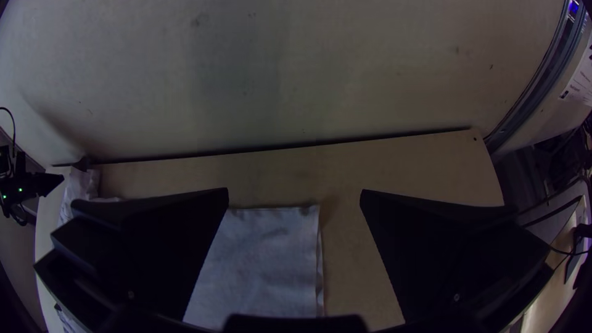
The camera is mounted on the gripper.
Q: distance camera point <166, 120>
[centimeters] Round it. Don't use digits.
A: twenty-five centimetres
Q: Say the depth of point <276, 169>. [centimeters] Round it. Don't use digits.
A: twenty-seven centimetres
Q: I want to know how far point <201, 44> is from the camera. [centimeters] Round it. Don't use digits.
A: sixteen centimetres
Q: What's the range from the camera to point <263, 105>? [centimeters] Round it. Don't use digits.
A: twenty-four centimetres
Q: what depth is point <312, 218> at
[centimeters] Round it. Don't use digits.
A: twenty-three centimetres
Q: How far away does point <354, 163> sit from the point where this was shot? [centimeters] Round it. Don't use digits.
A: twenty-six centimetres
Q: Give an estimate of the distance between point <354, 163> and point <201, 44>. [centimeters] Round it. Don't use digits.
A: twenty-two centimetres
Q: How far is point <276, 169> to point <312, 218>? [centimeters] Round it. Don't use digits.
A: eight centimetres
